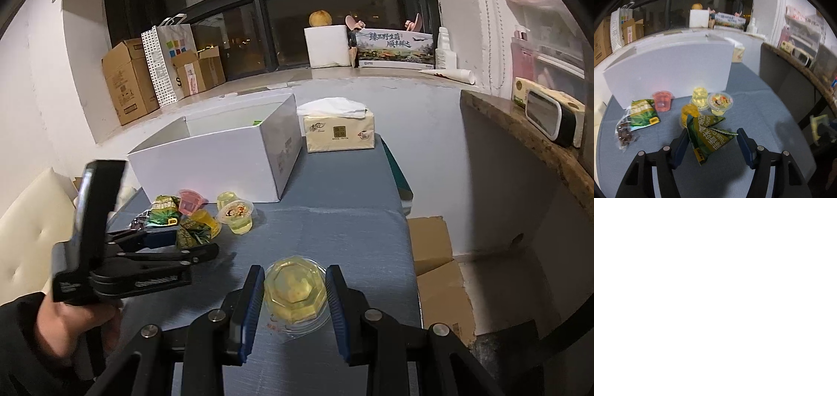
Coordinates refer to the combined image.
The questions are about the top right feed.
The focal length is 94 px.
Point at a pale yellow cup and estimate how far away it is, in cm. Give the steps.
Pixel: (700, 97)
Endpoints: (698, 87), (701, 111)
Size in the image = √((701 - 698)² + (111 - 87)²) = 24 px
Actual size ≈ 4.8 cm
Distance from the camera = focal length · actual size / size in the image = 94 · 4.8 / 24 = 18.8 cm
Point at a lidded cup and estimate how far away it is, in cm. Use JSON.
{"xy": [720, 102], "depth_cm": 16.6}
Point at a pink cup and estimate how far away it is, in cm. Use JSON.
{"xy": [662, 101], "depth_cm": 16.7}
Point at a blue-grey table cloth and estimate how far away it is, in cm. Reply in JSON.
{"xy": [753, 115], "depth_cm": 19.0}
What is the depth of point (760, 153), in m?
0.068
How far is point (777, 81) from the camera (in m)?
0.896
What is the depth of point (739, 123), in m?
0.175
